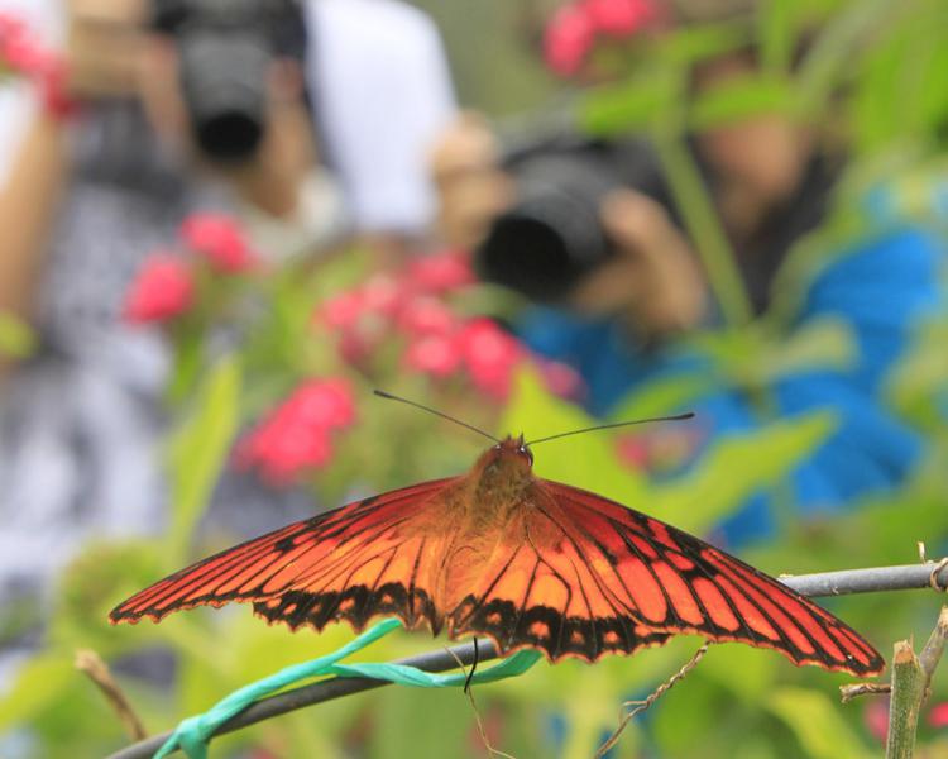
**Question:** How big is the red flower cluster at (432, 330) along its longest side? Roughly is fine.
**Answer:** 51 millimeters

**Question:** Which of the red flower cluster at (432, 330) and the green leaf at (201, 448) is at the greater distance from the camera?
**Answer:** The red flower cluster

